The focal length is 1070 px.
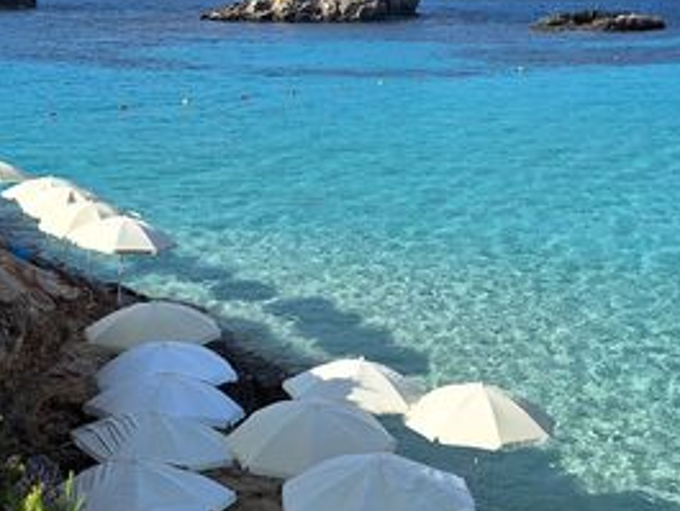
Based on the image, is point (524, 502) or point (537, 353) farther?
point (537, 353)

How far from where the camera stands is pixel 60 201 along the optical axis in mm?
24091

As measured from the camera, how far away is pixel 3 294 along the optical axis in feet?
57.2

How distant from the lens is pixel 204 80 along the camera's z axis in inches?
2577

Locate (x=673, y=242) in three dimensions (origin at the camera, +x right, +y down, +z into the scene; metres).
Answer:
(8.43, -0.30, 26.55)

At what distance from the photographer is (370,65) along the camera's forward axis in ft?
244

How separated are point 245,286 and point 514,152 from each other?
58.8ft

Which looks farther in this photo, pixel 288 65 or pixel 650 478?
pixel 288 65

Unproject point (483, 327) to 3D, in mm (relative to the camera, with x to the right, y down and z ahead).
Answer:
(2839, 1397, 21161)

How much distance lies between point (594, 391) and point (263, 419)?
20.5 ft

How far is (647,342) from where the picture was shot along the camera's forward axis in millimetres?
20083

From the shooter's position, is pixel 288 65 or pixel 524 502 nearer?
pixel 524 502

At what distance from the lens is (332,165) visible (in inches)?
1446

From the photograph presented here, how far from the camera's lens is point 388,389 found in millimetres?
16116

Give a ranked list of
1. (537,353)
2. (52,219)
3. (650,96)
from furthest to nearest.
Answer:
(650,96) > (52,219) > (537,353)

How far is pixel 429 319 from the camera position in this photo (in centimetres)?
2168

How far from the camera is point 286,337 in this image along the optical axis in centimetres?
2136

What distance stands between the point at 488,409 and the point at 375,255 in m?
11.4

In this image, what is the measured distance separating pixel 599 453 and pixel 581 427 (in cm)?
84

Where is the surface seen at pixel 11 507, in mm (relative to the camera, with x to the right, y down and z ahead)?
(-2620, 1991, 9199)

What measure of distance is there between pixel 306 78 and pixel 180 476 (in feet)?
181

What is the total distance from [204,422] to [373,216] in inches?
578

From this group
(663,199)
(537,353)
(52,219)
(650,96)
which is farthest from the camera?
(650,96)
